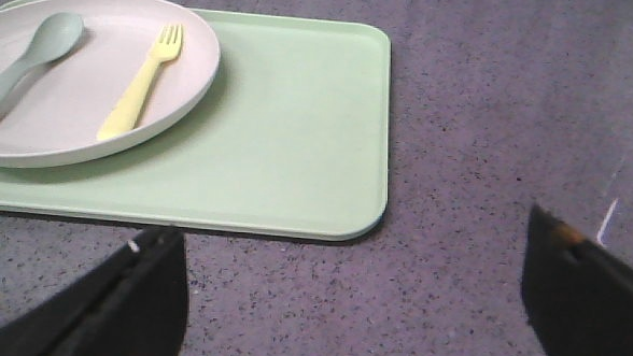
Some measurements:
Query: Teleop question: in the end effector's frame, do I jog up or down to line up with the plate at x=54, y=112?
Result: Down.
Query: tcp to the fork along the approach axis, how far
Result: 0.375 metres.
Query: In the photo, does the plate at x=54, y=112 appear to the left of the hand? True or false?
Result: True.
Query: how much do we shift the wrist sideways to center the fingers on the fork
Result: 0.164 metres left.
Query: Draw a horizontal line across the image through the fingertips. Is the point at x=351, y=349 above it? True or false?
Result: False.
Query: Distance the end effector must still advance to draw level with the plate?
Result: 0.286 metres.
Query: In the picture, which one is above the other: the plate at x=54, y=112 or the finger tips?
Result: The plate at x=54, y=112.
